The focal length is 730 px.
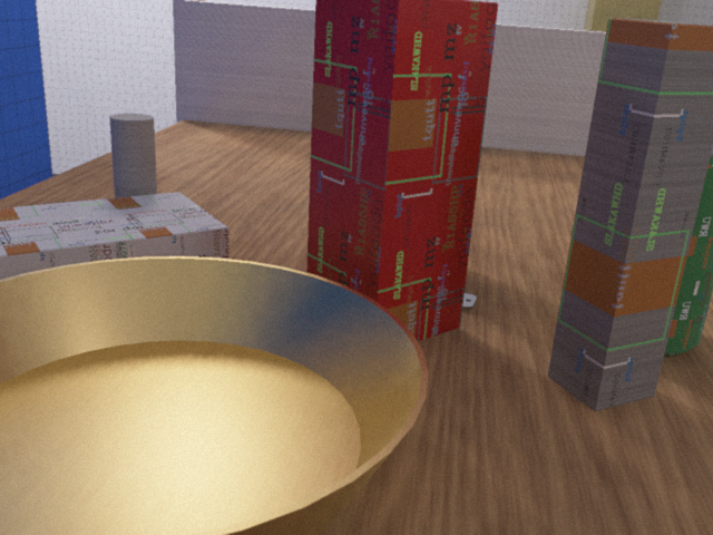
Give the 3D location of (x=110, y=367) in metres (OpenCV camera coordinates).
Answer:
(-0.129, 0.052, 0.386)

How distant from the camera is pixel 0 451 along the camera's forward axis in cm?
31.5

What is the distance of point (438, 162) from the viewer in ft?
1.32

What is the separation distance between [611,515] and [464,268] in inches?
7.19

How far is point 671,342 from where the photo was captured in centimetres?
42.8

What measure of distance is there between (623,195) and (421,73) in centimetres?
11.9

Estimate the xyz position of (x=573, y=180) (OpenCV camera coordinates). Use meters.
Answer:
(0.262, -0.106, 0.867)

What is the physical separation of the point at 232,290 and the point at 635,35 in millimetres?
251

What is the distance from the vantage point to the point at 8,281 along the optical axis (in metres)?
0.38

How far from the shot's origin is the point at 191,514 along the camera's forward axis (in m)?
0.28

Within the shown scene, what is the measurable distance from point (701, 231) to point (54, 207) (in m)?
0.45

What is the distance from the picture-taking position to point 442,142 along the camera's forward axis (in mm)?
399

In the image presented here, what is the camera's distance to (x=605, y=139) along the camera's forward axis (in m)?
0.35

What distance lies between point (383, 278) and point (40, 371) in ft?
0.61

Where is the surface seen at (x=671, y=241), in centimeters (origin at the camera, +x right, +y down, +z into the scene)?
(15.6, -1.3, 35.4)

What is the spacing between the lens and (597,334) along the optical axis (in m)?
0.37

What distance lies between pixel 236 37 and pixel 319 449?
818 mm

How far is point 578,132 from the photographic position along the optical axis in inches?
39.27
